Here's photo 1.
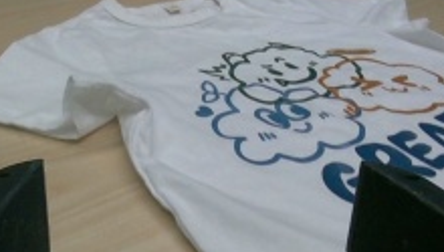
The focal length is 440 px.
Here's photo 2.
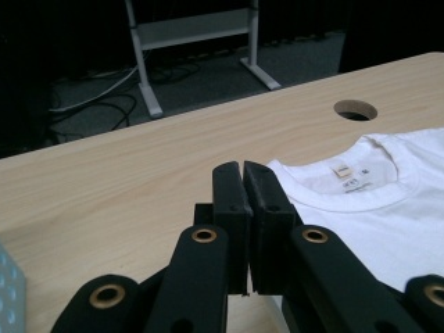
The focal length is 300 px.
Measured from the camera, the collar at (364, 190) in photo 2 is 25.0 centimeters away.
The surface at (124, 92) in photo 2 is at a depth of 193.0 centimeters.
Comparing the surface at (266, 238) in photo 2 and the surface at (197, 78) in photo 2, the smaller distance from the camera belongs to the surface at (266, 238) in photo 2.
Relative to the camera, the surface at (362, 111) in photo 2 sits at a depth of 36.6 centimeters.
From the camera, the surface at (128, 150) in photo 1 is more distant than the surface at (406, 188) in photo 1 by 15.0 centimeters.
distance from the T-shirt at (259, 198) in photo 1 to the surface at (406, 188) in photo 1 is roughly 14.3 centimeters
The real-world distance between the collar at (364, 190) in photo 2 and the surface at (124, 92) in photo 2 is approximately 190.6 centimeters.
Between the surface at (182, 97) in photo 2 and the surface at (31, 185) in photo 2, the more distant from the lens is the surface at (182, 97) in photo 2.
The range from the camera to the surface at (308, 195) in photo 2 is 25.5 centimeters.
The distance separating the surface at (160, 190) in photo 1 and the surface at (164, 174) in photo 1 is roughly 1.3 centimeters.
